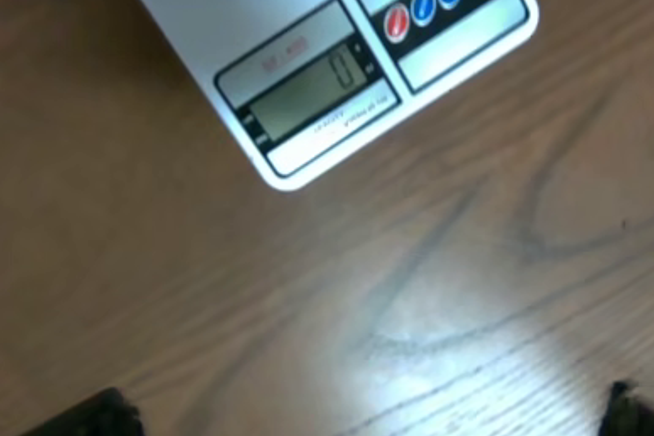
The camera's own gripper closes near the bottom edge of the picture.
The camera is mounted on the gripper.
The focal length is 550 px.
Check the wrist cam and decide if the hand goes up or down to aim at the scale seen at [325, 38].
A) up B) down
A
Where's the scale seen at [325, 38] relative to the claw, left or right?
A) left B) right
A
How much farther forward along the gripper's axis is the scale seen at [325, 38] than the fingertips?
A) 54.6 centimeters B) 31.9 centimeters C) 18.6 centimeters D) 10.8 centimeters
C
